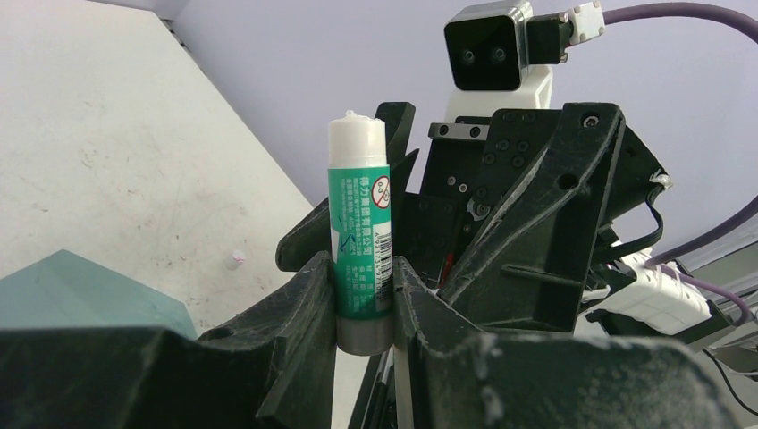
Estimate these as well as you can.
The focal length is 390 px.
What's the grasp width for the glue tube? Tell me briefly. -> Around 0.018 m, I'd say.
How wide must the gripper open to fit around the small white cap @ (x=356, y=131)? Tell me briefly. -> Somewhere near 0.017 m.
Range to the small white cap @ (x=356, y=131)? Answer in a sentence. -> I'd say 0.113 m.
How much distance separates the camera from the glue tube? Tell me briefly. -> Maybe 0.113 m.
How far is it from the glue tube @ (x=358, y=169) over to the small white cap @ (x=356, y=131)? Tell me briefly. -> 0.011 m or so.
